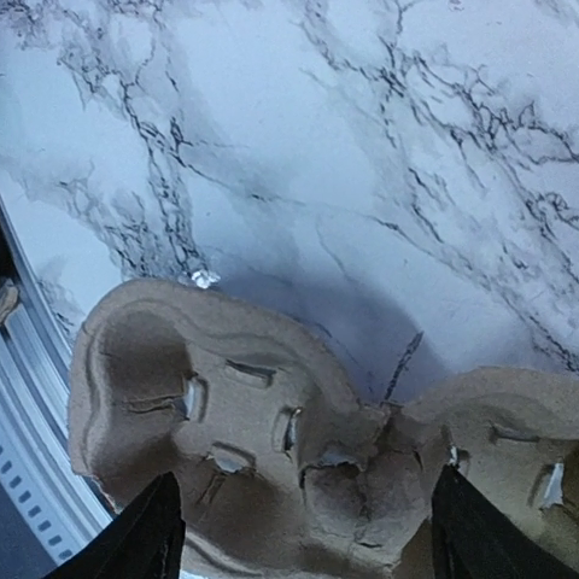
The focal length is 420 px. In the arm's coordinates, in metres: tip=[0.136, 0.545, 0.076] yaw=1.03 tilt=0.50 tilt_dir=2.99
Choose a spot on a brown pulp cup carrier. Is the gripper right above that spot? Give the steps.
Brown pulp cup carrier: at (305, 481)
Going straight down, the gripper lands at: (321, 462)
Gap right in the picture ≈ -0.004 m
Gap up in the picture ≈ -0.006 m
Picture right, in the arm's axes = (cos(yaw), sin(yaw)) = (cos(1.03), sin(1.03)) = (0.515, 0.857)
Picture up, in the arm's axes = (-sin(yaw), cos(yaw)) = (-0.857, 0.515)
Move = gap right · picture right + gap up · picture up = -0.004 · (0.515, 0.857) + (-0.006) · (-0.857, 0.515) = (0.003, -0.007) m
Target = tip + move = (0.136, 0.545) + (0.003, -0.007) = (0.139, 0.538) m
Length of the move = √(0.003² + (-0.007)²) = 0.008 m
Lined up (within 0.02 m)? 0.008 < 0.02, so yes
